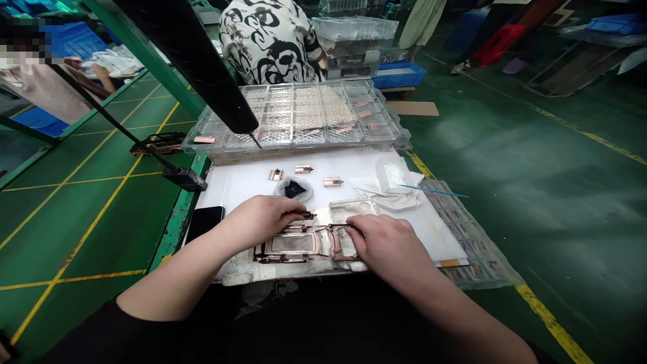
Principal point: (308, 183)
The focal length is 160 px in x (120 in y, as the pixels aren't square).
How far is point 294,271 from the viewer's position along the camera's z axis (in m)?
0.308

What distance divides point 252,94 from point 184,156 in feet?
1.265

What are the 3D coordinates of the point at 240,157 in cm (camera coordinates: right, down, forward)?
(-20.3, -10.4, 47.9)

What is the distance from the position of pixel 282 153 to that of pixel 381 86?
1.973m

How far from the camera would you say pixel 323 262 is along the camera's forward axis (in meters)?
0.314

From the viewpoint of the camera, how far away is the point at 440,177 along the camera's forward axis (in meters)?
1.369

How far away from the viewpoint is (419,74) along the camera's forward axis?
175.3 centimetres

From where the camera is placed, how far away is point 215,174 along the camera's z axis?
49.1 centimetres

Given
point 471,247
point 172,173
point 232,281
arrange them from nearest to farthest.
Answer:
point 232,281 → point 172,173 → point 471,247

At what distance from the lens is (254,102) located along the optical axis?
541 mm

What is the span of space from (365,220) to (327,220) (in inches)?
4.72

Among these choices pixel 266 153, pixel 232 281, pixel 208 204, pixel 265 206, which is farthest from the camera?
pixel 266 153

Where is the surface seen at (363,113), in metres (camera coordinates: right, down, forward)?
(0.170, -0.283, 0.485)

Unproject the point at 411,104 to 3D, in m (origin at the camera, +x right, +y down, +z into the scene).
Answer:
(1.163, -1.180, 1.788)

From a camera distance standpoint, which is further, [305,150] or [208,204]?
[305,150]

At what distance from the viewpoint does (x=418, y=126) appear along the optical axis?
1719mm

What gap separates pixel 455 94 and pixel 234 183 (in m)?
2.886

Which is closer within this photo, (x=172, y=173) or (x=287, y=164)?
(x=172, y=173)

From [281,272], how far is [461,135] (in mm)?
2316

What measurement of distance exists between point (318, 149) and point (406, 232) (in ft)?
1.302

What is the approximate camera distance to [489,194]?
1.249 metres

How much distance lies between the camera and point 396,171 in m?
0.430

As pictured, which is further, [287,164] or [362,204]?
[287,164]
